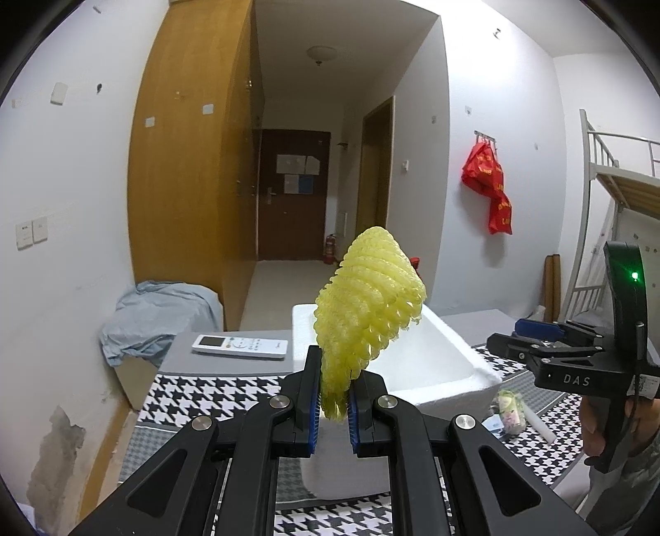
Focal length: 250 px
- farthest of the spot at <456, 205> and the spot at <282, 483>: spot at <456, 205>
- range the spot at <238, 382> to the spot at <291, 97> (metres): 4.09
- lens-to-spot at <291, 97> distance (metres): 3.05
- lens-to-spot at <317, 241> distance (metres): 4.00
